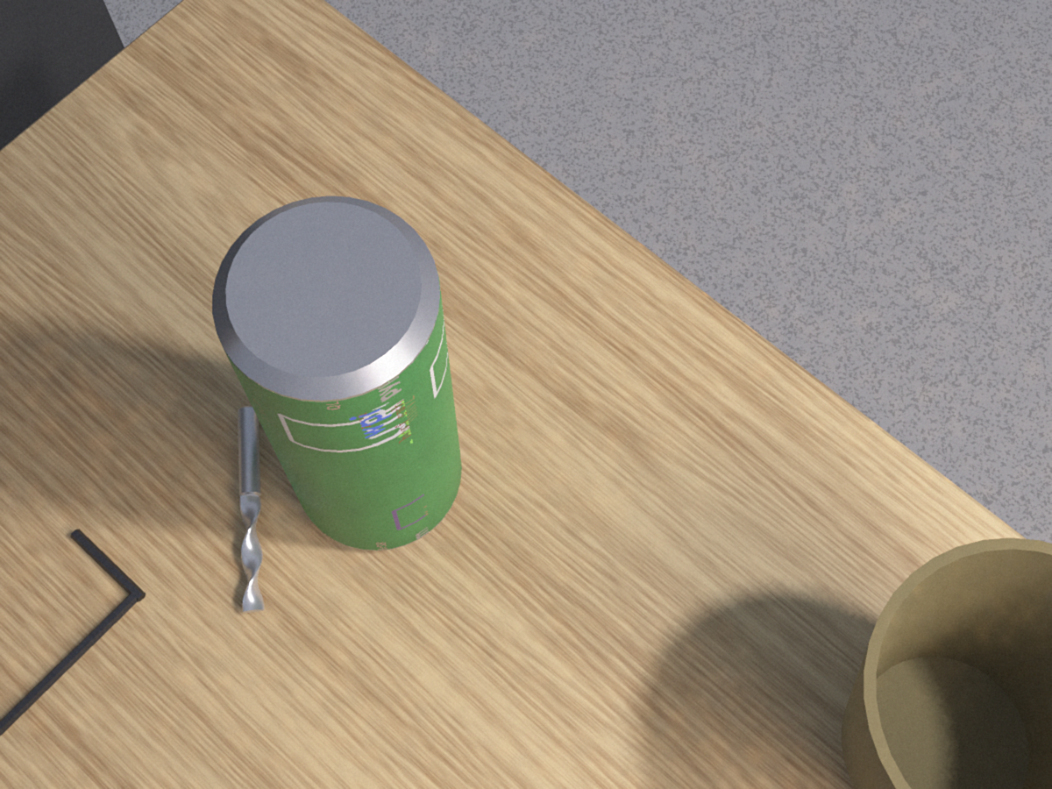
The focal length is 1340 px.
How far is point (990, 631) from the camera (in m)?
0.39
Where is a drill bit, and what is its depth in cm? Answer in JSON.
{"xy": [250, 504], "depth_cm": 42.4}
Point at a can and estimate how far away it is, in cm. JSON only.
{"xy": [345, 365], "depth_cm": 30.2}
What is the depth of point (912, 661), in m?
0.41
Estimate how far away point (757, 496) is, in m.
0.43
